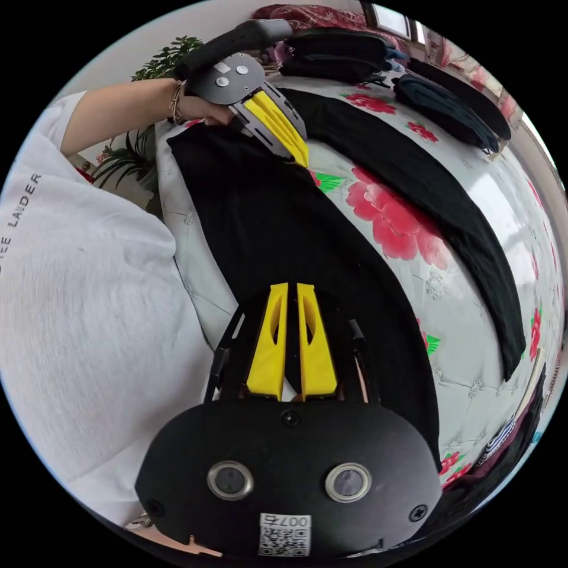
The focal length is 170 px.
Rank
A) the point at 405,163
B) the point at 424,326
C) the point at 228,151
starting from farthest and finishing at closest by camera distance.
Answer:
the point at 228,151, the point at 405,163, the point at 424,326

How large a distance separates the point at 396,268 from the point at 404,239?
0.145ft

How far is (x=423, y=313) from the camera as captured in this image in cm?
15.8

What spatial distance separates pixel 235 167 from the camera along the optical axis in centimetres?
22.2

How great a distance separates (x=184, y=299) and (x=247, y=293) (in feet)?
0.294

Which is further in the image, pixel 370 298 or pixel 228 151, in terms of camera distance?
pixel 228 151

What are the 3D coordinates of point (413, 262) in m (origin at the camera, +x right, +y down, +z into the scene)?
(0.160, -0.034, 0.168)

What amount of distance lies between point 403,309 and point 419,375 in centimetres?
8.6

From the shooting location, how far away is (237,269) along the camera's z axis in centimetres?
19.9

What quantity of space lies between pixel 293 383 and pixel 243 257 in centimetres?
16.0

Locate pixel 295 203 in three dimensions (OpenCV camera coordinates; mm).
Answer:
(14, -114, 201)

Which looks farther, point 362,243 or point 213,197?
point 213,197

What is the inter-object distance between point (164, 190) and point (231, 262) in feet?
0.918

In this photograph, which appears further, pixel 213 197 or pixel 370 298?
pixel 213 197

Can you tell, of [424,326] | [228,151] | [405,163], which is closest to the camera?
[424,326]

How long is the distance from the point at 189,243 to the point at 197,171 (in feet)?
0.488

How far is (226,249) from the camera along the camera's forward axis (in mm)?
205

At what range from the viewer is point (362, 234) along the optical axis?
0.607ft

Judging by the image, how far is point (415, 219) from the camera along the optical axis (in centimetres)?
17.4

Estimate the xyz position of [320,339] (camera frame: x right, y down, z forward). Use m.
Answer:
(0.017, 0.024, 0.077)

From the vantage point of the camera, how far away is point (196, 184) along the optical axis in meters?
0.232

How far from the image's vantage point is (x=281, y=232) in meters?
0.199

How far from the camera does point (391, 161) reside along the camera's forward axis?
0.189 metres
